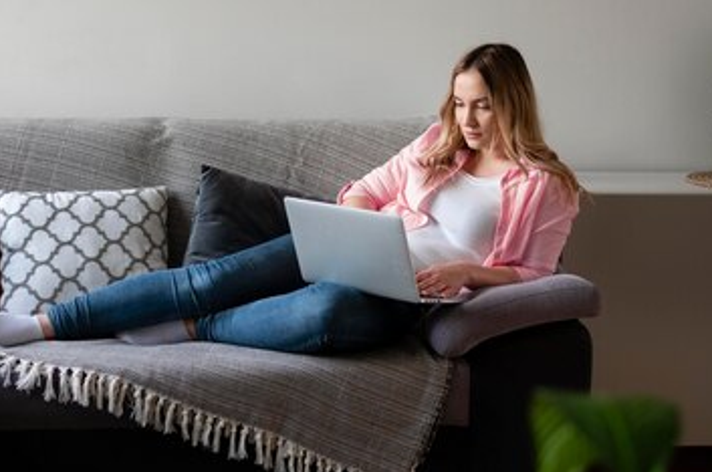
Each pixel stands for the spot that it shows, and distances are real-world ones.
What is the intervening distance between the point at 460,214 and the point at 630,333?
2.08 ft

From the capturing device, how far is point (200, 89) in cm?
403

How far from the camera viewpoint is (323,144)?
12.4ft

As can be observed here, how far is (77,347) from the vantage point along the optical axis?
3.20m

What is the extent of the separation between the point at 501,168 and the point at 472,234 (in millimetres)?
169

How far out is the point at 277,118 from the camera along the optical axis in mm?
4062

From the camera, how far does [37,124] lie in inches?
147

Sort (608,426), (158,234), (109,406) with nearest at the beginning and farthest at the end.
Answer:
1. (608,426)
2. (109,406)
3. (158,234)

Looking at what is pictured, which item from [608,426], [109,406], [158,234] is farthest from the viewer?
[158,234]

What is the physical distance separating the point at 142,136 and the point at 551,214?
1.00m

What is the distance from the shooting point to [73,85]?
13.1 feet

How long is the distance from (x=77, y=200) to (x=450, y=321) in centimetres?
93

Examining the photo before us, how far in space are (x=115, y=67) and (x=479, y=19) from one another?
0.94 m

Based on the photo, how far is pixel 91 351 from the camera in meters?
3.16

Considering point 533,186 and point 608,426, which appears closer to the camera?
point 608,426

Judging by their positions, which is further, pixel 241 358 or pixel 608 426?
pixel 241 358

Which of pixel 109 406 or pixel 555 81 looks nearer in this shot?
pixel 109 406

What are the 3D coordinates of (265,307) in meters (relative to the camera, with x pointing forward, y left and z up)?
(3.28, 0.19, -0.15)

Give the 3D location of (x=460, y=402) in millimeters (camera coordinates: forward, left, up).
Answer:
(3182, -210, -333)

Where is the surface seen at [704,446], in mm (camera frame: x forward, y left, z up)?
(4126, -904, -546)

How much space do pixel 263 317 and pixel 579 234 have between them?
0.92 m

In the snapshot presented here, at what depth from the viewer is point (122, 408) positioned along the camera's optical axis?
10.00ft

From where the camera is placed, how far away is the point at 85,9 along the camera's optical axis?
3956 millimetres
